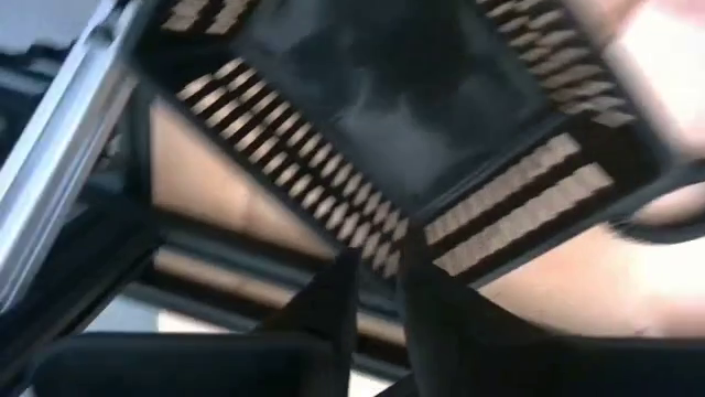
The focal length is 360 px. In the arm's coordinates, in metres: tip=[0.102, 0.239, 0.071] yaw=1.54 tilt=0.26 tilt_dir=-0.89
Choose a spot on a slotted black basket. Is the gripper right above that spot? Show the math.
Slotted black basket: pixel (434, 114)
Spot straight below the gripper: (403, 155)
Gap right in the picture ≈ 0.012 m
Gap up in the picture ≈ 0.021 m
Picture right, in the arm's axes = (cos(yaw), sin(yaw)) = (cos(1.54), sin(1.54)) = (0.031, 1.000)
Picture up, in the arm's axes = (-sin(yaw), cos(yaw)) = (-1.000, 0.031)
Move = gap right × picture right + gap up × picture up = 0.012 × (0.031, 1.000) + 0.021 × (-1.000, 0.031) = (-0.021, 0.013) m
Target = tip + move = (0.102, 0.239) + (-0.021, 0.013) = (0.081, 0.252) m
Length of the move = √((-0.021)² + 0.013²) = 0.025 m
Lined up (within 0.02 m)? 0.025 ≥ 0.02, so no
